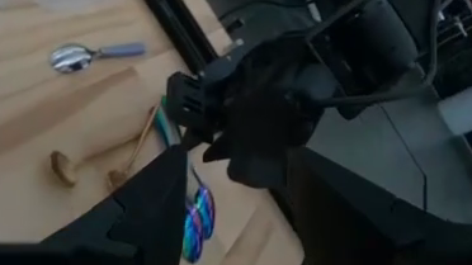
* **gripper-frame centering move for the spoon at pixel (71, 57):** 6.8 in left, then 2.8 in down.
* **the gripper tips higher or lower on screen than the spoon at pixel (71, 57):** Lower.
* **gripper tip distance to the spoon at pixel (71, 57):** 16.9 in.
